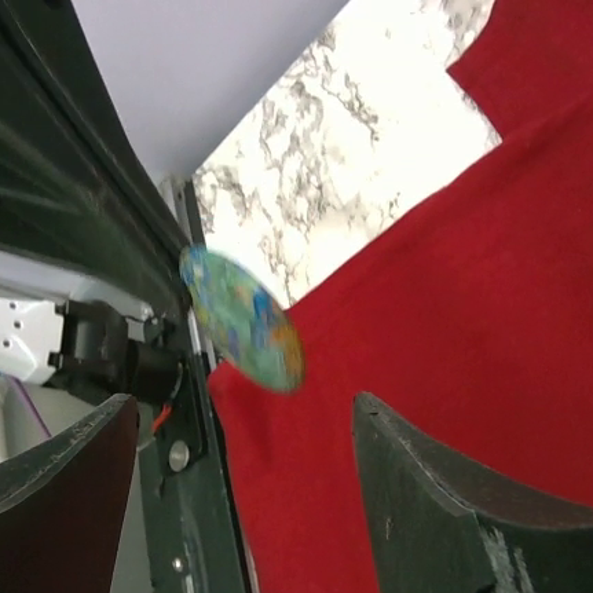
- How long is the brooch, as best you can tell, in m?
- 0.044 metres
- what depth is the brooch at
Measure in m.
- 0.127 metres
